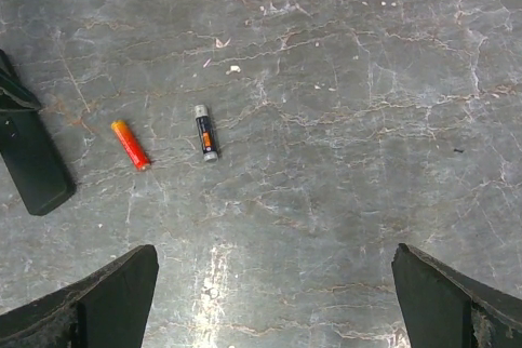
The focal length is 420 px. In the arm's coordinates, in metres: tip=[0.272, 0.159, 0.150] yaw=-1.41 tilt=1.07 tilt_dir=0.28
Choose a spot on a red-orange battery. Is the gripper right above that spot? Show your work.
Red-orange battery: at (125, 137)
Spot straight below the gripper: (315, 265)
Error right in the image ~ -0.139 m
Error up in the image ~ 0.095 m
Image right, in the arm's axes = (cos(yaw), sin(yaw)) = (cos(-1.41), sin(-1.41)) = (0.160, -0.987)
Image up, in the arm's axes = (-sin(yaw), cos(yaw)) = (0.987, 0.160)
Move = error right * image right + error up * image up = -0.139 * (0.160, -0.987) + 0.095 * (0.987, 0.160) = (0.072, 0.152) m
Goal = tip + move = (0.272, 0.159) + (0.072, 0.152) = (0.344, 0.311) m
Distance to move = sqrt(0.072**2 + 0.152**2) = 0.168 m
Lined up (within 0.02 m)? 0.168 >= 0.02, so no
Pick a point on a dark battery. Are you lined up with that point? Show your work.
Dark battery: at (205, 129)
Spot straight below the gripper: (315, 265)
Error right in the image ~ -0.075 m
Error up in the image ~ 0.097 m
Image right, in the arm's axes = (cos(yaw), sin(yaw)) = (cos(-1.41), sin(-1.41)) = (0.160, -0.987)
Image up, in the arm's axes = (-sin(yaw), cos(yaw)) = (0.987, 0.160)
Move = error right * image right + error up * image up = -0.075 * (0.160, -0.987) + 0.097 * (0.987, 0.160) = (0.084, 0.090) m
Goal = tip + move = (0.272, 0.159) + (0.084, 0.090) = (0.356, 0.249) m
Distance to move = sqrt(0.084**2 + 0.090**2) = 0.123 m
Lined up (within 0.02 m)? 0.123 >= 0.02, so no
